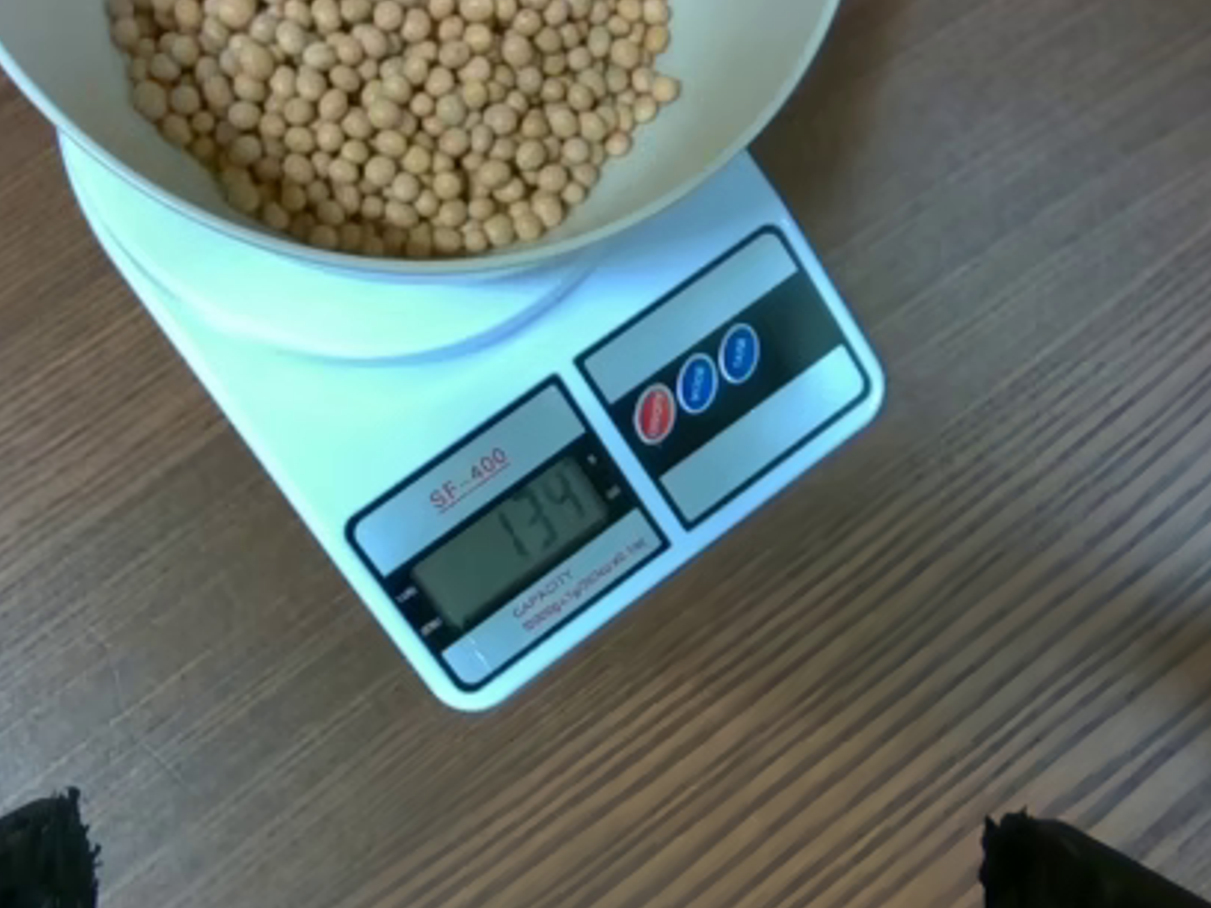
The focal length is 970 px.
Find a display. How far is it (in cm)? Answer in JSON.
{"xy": [544, 517], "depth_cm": 25.2}
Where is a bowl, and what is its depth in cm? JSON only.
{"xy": [749, 25], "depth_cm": 20.9}
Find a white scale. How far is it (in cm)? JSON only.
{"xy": [523, 428], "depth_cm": 24.8}
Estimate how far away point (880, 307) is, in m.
0.286
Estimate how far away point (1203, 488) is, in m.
0.300
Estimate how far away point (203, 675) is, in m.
0.256
